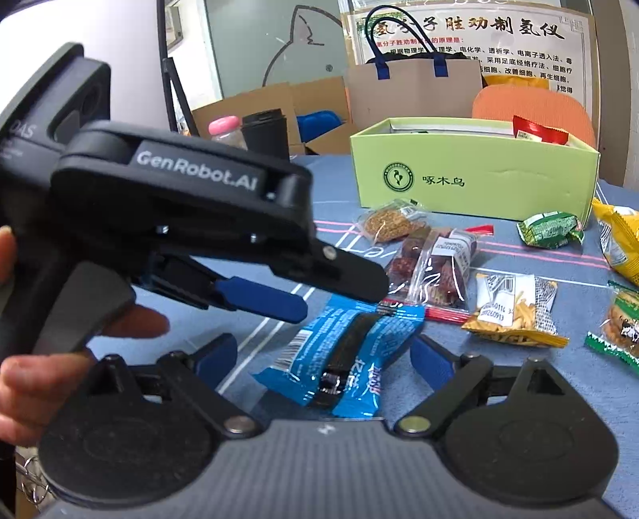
Q: How far is the spot at pixel (x=290, y=42) from where the picture was taken? Report lengths in inches. Leave out the unit.
A: 42.8
Q: From where this photo was taken, how far away is the spot at pixel (x=546, y=130)? Report lengths in inches. Leave out the unit.
A: 11.0
Q: Estimate the distance between the camera and the spot at pixel (x=195, y=249). Report lengths in inches. Leave out the unit.
A: 3.7
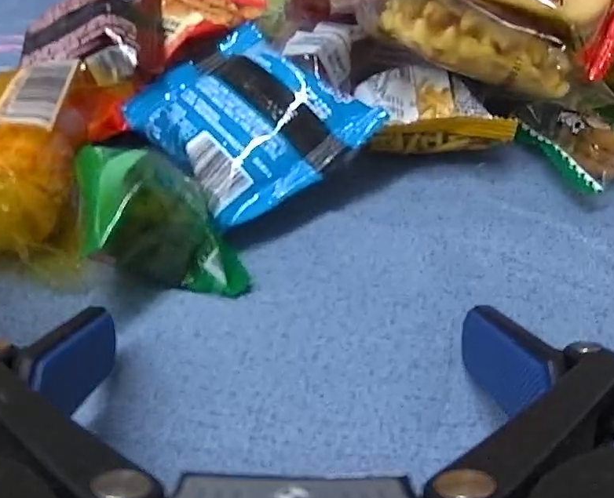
Q: How far is the spot at pixel (x=31, y=78) from where the picture was taken? Report lengths in inches. Leave out the unit.
A: 8.6
Q: From where this photo was taken, how far away is the spot at pixel (x=137, y=105)? Report lengths in inches. Leave out the unit.
A: 9.4
Q: Estimate the distance between the camera and the spot at pixel (x=356, y=54). Report lengths in inches. Leave out the unit.
A: 10.1
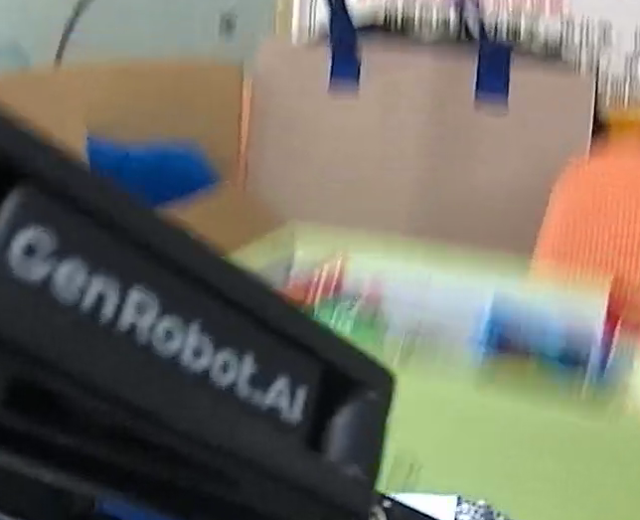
Q: How far is the spot at pixel (x=455, y=390) from where the picture was taken? Report lengths in inches. Leave out the unit.
A: 10.9
Q: From where this photo was taken, how far away is the spot at pixel (x=119, y=19)? Report lengths in inches. Leave out the unit.
A: 53.8
Q: Estimate the distance between the camera and the spot at pixel (x=403, y=80). Report lengths in inches. Leave out the unit.
A: 34.6
